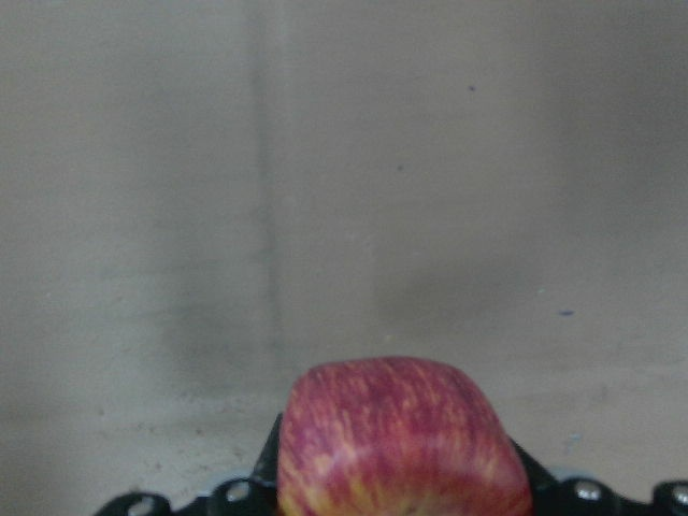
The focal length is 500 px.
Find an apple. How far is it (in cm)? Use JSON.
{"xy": [388, 435], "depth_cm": 11.2}
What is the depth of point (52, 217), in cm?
22.9
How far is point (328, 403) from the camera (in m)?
0.121
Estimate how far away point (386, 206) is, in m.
0.228
